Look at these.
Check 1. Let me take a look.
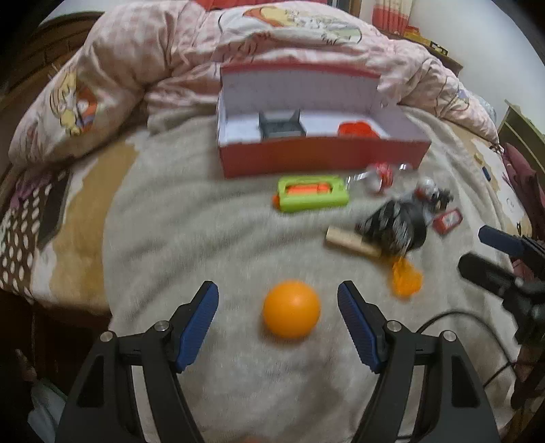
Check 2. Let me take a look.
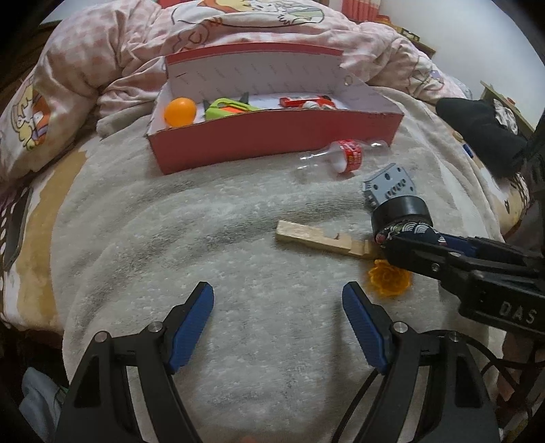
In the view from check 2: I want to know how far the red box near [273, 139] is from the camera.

approximately 18.1 cm

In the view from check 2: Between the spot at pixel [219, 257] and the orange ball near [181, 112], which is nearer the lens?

the spot at pixel [219, 257]

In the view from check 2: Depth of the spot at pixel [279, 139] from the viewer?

approximately 18.3 cm

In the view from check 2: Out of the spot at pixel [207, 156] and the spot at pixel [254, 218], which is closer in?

the spot at pixel [254, 218]

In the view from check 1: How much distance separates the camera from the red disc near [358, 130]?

approximately 26.5 cm

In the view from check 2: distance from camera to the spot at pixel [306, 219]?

approximately 15.7 cm

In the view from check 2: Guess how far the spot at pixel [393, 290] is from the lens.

approximately 12.5 cm

